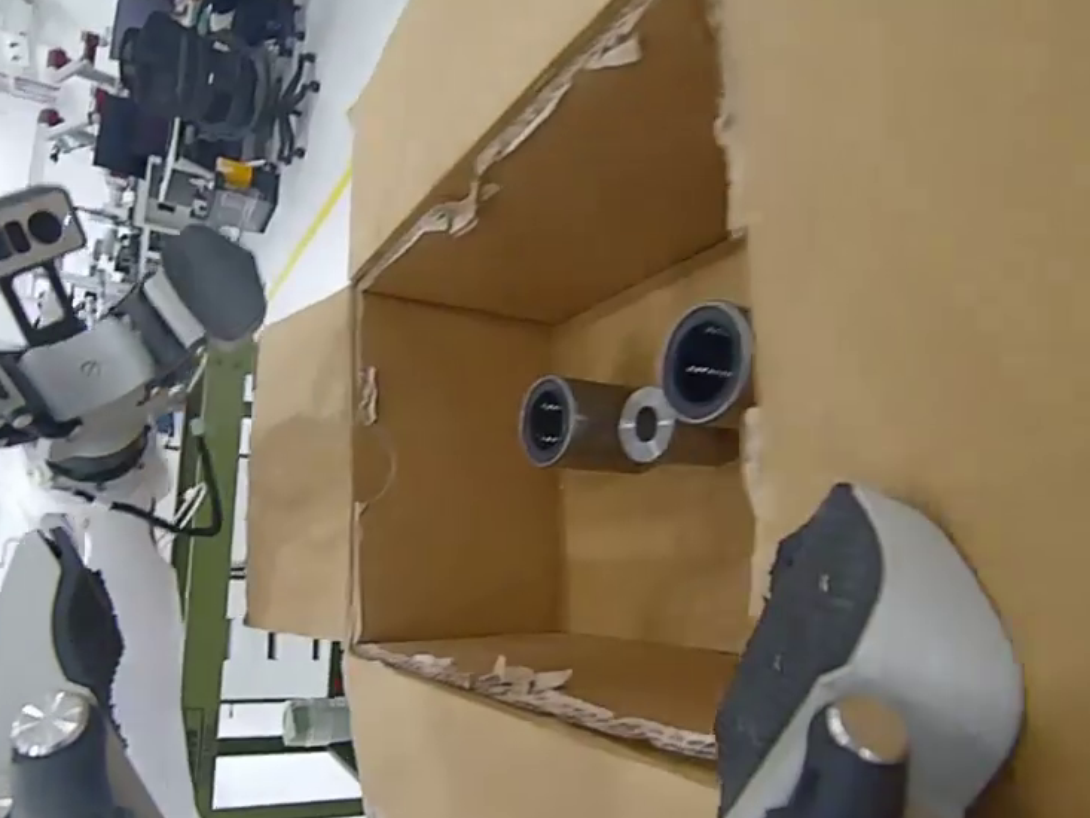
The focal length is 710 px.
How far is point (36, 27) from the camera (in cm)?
550.2
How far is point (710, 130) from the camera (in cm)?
27.9
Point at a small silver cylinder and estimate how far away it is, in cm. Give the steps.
Pixel: (567, 424)
Edge pixels: (578, 469), (585, 380)
Span in the image = √((585 − 578)² + (469 − 380)²) = 89 px
Actual span ≈ 5.0 cm
Distance from the camera = focal length × actual span ÷ span in the image = 710 × 5.0 ÷ 89 = 39.9 cm
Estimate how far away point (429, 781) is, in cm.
33.1
